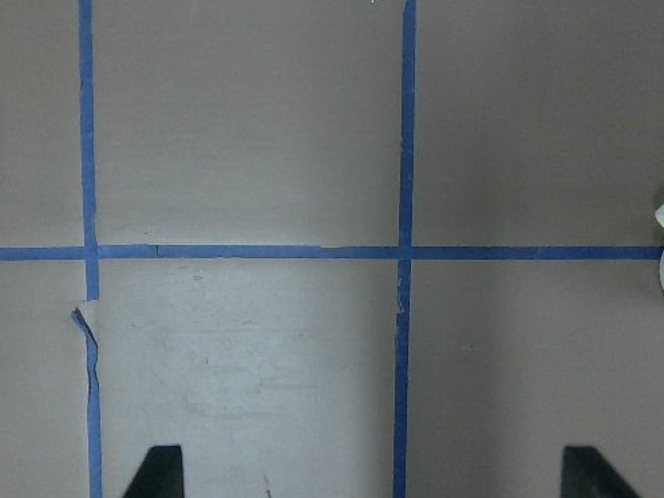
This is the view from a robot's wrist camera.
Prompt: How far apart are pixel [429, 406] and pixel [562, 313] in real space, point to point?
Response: 12.4 centimetres

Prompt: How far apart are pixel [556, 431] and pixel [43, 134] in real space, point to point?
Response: 45.2 centimetres

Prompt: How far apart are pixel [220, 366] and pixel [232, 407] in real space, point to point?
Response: 3.4 centimetres

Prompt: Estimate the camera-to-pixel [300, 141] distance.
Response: 46.2 centimetres

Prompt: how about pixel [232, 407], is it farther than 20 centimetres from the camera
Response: yes

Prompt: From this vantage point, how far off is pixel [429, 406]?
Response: 48.3 centimetres

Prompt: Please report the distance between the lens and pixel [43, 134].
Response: 46.1 centimetres

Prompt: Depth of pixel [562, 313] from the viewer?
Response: 47.6 centimetres

